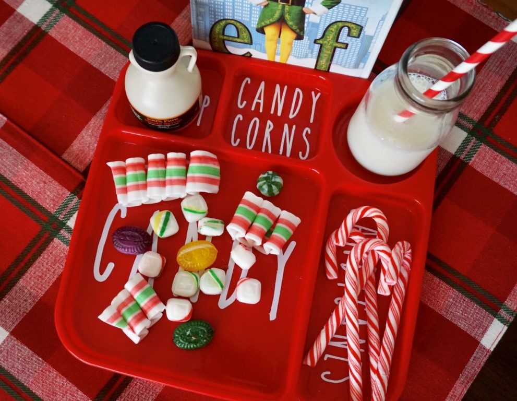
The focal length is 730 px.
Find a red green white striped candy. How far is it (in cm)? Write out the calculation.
Pixel: (156, 177)
Opposite edges: (155, 202), (156, 153)
Span in pixels = sqrt((156 - 155)**2 + (202 - 153)**2) = 49 px
Real span ~ 3.4 cm
Depth = focal length * real span / span in pixels = 730 * 3.4 / 49 = 50.7 cm
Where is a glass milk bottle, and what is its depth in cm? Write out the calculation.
Pixel: (405, 94)
Opposite edges: (365, 167), (455, 43)
Span in pixels = sqrt((455 - 365)**2 + (167 - 43)**2) = 153 px
Real span ~ 9.8 cm
Depth = focal length * real span / span in pixels = 730 * 9.8 / 153 = 46.8 cm
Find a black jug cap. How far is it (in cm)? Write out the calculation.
Pixel: (155, 46)
Opposite edges: (147, 22), (164, 70)
Span in pixels = sqrt((164 - 147)**2 + (70 - 22)**2) = 51 px
Real span ~ 3.1 cm
Depth = focal length * real span / span in pixels = 730 * 3.1 / 51 = 44.4 cm
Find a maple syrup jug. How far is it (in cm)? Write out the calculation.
Pixel: (162, 78)
Opposite edges: (152, 22), (173, 129)
Span in pixels = sqrt((173 - 152)**2 + (129 - 22)**2) = 109 px
Real span ~ 7.1 cm
Depth = focal length * real span / span in pixels = 730 * 7.1 / 109 = 47.6 cm
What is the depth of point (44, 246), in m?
0.525
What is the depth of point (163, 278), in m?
0.496
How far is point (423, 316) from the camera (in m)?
0.515
